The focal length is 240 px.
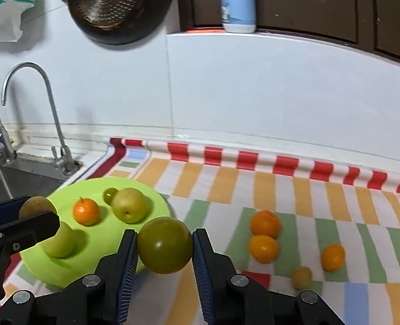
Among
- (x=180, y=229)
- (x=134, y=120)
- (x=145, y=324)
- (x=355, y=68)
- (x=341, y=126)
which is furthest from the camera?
(x=134, y=120)

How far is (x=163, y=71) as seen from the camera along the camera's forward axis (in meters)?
0.418

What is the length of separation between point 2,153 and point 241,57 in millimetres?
670

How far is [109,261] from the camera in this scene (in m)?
0.084

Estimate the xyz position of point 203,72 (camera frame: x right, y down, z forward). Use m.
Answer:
(0.009, -0.160, 0.403)

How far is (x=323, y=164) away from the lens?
0.400m

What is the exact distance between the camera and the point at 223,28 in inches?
16.05

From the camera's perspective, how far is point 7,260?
0.081 m

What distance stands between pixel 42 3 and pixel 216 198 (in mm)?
583

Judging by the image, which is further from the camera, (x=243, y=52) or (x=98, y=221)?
(x=243, y=52)

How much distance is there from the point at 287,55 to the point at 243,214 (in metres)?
0.269

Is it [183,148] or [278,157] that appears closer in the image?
[278,157]

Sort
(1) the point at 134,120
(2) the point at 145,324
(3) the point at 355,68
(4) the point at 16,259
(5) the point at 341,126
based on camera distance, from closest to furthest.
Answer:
(2) the point at 145,324
(4) the point at 16,259
(3) the point at 355,68
(5) the point at 341,126
(1) the point at 134,120

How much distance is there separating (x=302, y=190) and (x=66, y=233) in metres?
0.377

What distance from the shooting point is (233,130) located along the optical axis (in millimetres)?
446

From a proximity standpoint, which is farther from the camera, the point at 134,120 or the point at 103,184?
the point at 134,120

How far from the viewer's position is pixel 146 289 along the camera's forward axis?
230 millimetres

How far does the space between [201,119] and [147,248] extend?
0.368 m

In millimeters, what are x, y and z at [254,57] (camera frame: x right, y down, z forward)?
(96, -177, 369)

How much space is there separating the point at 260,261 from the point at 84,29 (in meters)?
0.498

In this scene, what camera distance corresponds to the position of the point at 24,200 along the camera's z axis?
136mm

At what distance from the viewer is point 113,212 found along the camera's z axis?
0.995 feet

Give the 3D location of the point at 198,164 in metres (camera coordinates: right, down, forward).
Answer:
(-0.004, 0.004, 0.466)
